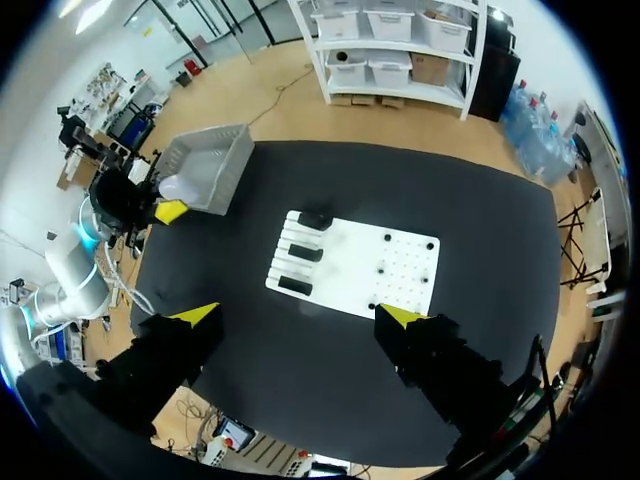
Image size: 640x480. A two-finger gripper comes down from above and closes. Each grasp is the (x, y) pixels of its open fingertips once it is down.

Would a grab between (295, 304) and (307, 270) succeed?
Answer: Yes

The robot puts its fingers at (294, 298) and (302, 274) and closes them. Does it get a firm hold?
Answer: Yes

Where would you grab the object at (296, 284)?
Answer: [[293, 297], [300, 275]]

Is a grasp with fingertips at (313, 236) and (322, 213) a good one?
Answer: Yes

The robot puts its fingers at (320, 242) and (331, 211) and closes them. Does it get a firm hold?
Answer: Yes

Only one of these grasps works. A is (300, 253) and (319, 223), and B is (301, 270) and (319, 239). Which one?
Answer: B

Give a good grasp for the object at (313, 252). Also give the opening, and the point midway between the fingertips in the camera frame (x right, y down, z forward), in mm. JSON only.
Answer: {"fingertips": [[305, 266], [311, 243]], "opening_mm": 41, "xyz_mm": [2, 38, 376]}

